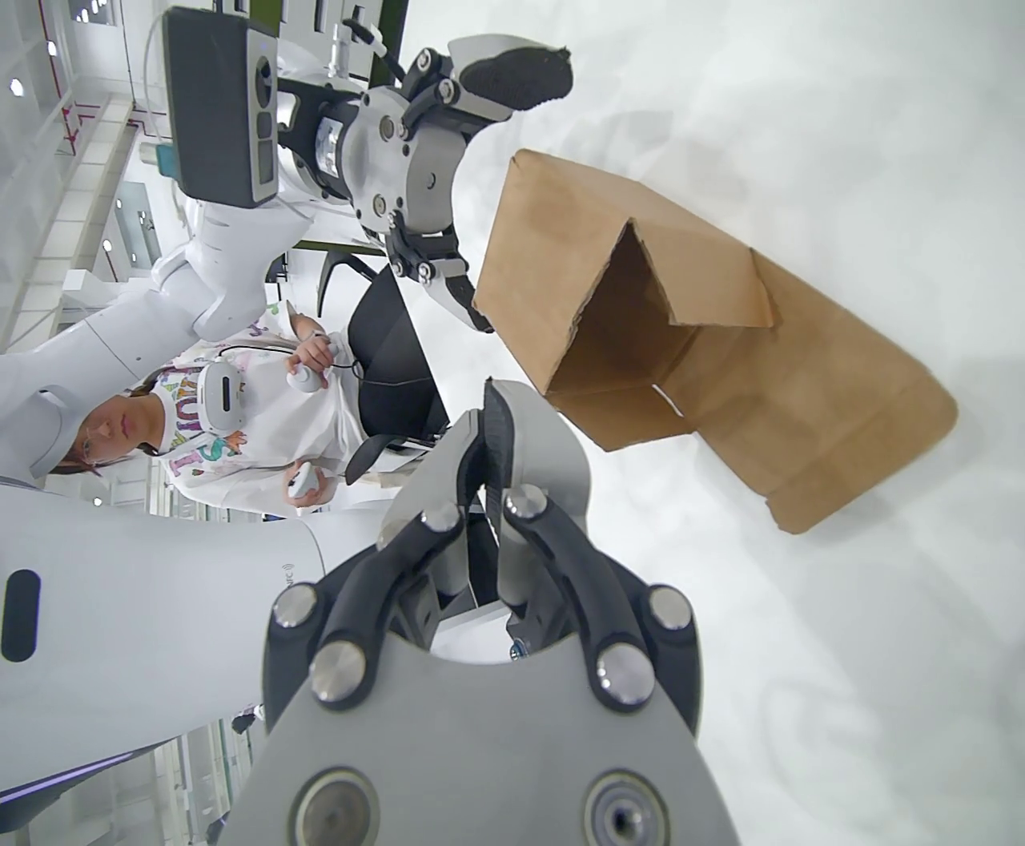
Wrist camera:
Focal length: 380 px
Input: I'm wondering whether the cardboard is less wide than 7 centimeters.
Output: Nope.
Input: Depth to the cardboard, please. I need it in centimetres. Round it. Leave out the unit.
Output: 21
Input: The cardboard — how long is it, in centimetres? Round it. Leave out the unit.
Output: 20
